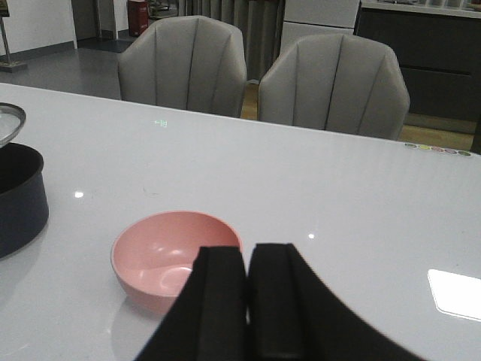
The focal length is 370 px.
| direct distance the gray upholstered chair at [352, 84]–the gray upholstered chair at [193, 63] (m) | 0.592 |
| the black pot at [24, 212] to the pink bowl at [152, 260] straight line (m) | 0.161 |
